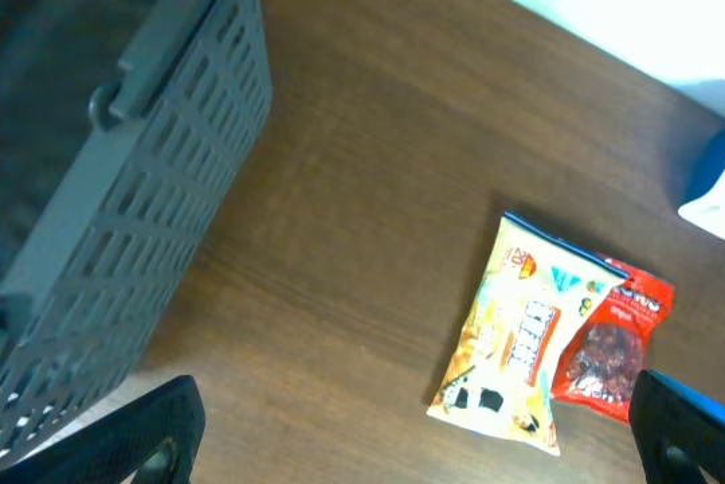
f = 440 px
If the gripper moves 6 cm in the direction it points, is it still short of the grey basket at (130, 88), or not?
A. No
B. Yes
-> B
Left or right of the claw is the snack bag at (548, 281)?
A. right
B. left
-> A
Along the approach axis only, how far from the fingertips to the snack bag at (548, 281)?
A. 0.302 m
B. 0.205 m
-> A
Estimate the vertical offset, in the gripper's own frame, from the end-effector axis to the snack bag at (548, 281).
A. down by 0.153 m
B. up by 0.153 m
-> A
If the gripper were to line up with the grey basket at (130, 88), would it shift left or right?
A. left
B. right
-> A
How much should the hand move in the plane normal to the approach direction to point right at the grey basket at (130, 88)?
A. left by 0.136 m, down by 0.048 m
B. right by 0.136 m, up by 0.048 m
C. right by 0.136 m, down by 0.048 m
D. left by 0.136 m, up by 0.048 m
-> D
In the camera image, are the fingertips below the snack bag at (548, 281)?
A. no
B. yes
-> B
